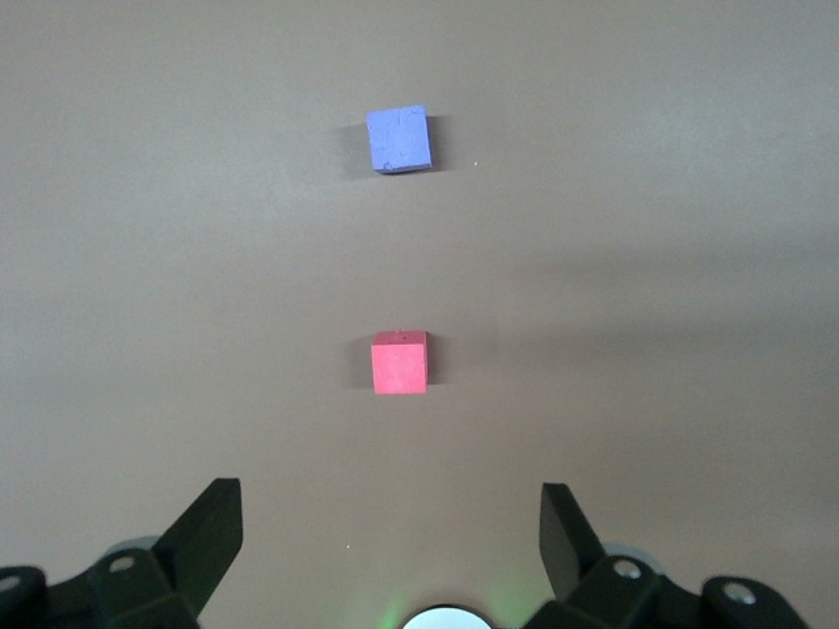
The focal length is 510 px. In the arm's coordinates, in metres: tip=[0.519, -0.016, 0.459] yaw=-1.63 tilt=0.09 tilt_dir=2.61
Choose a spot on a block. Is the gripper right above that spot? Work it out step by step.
Block: at (400, 150)
Going straight down, the gripper lands at: (431, 305)
Offset right in the image ~ -0.028 m
Offset up in the image ~ 0.174 m
Image right, in the arm's axes = (cos(yaw), sin(yaw)) = (cos(-1.63), sin(-1.63)) = (-0.059, -0.998)
Image up, in the arm's axes = (-sin(yaw), cos(yaw)) = (0.998, -0.059)
Move = offset right * image right + offset up * image up = -0.028 * (-0.059, -0.998) + 0.174 * (0.998, -0.059) = (0.175, 0.018) m
Target = tip + move = (0.519, -0.016) + (0.175, 0.018) = (0.694, 0.002) m
Distance to move = sqrt(0.175**2 + 0.018**2) = 0.176 m
Lined up (within 0.02 m)? 0.176 >= 0.02, so no
